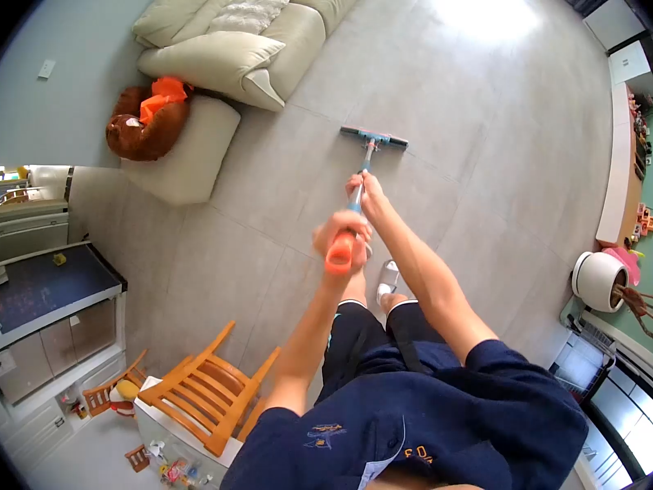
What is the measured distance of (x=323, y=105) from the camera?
134.2 cm

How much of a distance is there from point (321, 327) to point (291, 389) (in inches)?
4.86

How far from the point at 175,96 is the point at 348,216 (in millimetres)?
1250

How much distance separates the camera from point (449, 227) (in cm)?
137.5

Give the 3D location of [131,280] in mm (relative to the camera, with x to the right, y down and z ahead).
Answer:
(-1815, 310, 1797)

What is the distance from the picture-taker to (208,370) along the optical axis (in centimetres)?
118.5

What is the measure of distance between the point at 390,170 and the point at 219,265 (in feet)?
4.080

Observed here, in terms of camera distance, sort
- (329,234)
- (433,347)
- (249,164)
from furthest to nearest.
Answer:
1. (249,164)
2. (433,347)
3. (329,234)

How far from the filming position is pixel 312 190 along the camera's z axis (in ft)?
4.634

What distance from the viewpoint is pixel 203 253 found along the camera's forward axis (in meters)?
1.621

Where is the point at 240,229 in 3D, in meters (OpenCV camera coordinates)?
(-0.536, -0.102, 1.511)

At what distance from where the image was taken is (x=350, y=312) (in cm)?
79.8

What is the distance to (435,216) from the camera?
4.511 ft

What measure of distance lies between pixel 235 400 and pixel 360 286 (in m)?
0.898

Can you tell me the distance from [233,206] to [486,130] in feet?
5.514

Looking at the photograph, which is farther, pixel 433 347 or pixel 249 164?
pixel 249 164

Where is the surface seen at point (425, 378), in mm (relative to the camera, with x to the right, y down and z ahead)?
(137, 185, 293)

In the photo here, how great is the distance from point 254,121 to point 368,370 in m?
1.465

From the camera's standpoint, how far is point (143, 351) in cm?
185.9

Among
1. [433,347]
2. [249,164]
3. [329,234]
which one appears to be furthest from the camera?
[249,164]

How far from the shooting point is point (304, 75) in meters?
1.363

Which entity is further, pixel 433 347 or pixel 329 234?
pixel 433 347
